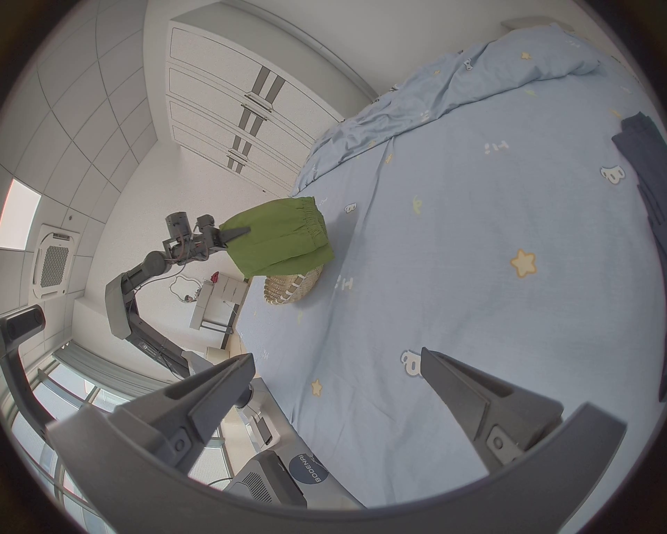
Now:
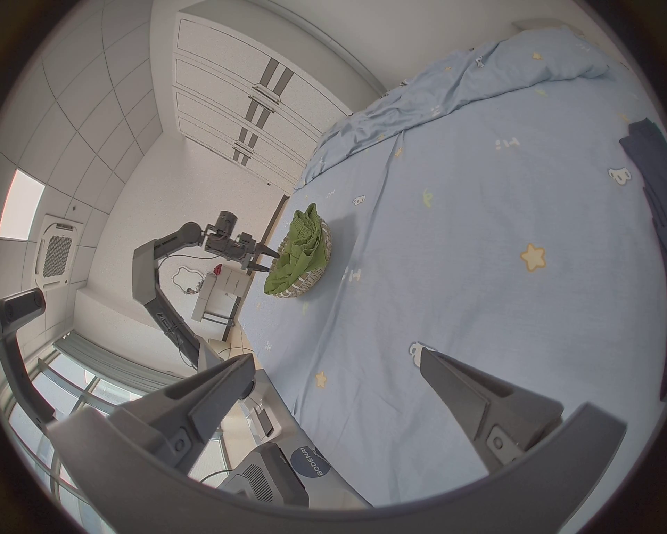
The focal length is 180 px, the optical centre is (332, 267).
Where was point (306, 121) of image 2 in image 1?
[298, 128]
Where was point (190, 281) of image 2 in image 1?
[188, 289]
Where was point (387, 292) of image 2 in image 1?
[379, 300]
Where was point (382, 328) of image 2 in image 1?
[374, 336]
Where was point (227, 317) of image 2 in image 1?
[225, 325]
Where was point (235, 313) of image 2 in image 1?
[233, 321]
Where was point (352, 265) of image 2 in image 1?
[344, 274]
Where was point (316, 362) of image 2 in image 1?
[312, 370]
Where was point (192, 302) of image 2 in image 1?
[190, 311]
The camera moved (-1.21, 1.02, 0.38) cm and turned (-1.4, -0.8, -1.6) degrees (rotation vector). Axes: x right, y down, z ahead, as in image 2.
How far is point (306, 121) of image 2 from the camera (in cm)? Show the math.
Same point in image 1: (298, 128)
Lens distortion: too large to triangulate
Depth ≈ 113.8 cm
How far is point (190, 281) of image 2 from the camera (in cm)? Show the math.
Same point in image 1: (188, 289)
Lens distortion: too large to triangulate
Depth ≈ 267.3 cm
